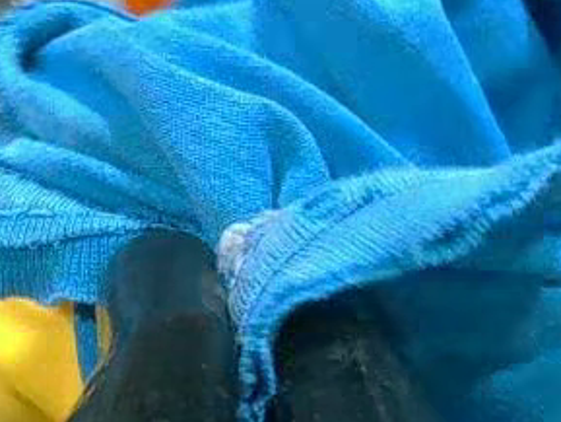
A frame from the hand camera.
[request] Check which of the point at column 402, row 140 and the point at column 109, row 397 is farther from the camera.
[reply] point at column 402, row 140
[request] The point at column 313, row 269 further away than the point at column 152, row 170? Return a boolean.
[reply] false
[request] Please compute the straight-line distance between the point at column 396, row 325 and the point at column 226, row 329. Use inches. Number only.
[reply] 1
